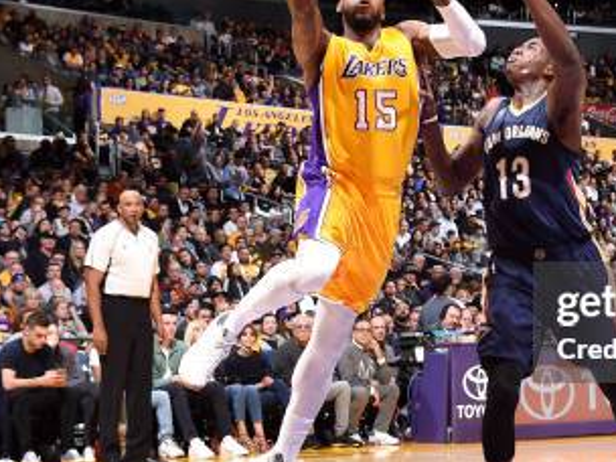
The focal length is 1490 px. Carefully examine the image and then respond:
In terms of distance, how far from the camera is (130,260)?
1131 centimetres

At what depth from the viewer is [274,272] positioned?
22.1ft

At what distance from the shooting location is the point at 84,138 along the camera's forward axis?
71.8ft

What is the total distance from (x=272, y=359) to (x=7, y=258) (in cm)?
289

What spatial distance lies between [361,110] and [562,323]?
7.74 feet

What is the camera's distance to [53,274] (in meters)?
14.9

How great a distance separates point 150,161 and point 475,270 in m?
4.90

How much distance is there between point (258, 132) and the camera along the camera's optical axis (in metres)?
24.6

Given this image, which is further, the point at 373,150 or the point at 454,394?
the point at 454,394

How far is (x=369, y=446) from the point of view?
575 inches

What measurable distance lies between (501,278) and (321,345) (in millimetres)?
917

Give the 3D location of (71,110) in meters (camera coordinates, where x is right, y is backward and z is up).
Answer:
(-3.89, -24.90, 2.00)

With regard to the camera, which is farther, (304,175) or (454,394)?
(454,394)

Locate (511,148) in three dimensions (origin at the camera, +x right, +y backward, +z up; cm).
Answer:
(92, -669, 37)

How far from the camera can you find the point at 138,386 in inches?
456

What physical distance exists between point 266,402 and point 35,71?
510 inches

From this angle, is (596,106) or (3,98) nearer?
(3,98)

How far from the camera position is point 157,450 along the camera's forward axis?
13260 millimetres

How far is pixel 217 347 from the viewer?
6.82m

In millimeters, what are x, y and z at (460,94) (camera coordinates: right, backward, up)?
(3182, -30804, 2849)

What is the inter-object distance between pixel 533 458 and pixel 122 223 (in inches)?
164

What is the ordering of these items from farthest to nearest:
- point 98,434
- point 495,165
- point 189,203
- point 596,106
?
point 596,106, point 189,203, point 98,434, point 495,165

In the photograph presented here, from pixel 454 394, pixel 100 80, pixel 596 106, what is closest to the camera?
pixel 454 394
